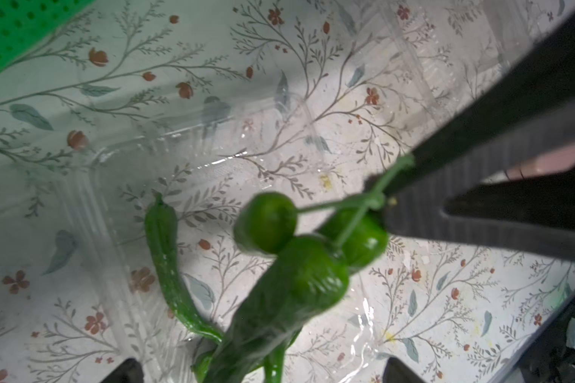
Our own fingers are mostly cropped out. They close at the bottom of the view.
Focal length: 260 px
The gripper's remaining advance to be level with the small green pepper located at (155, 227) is 0.078 meters.
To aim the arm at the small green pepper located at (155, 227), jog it 0.064 meters to the left and 0.016 meters up.
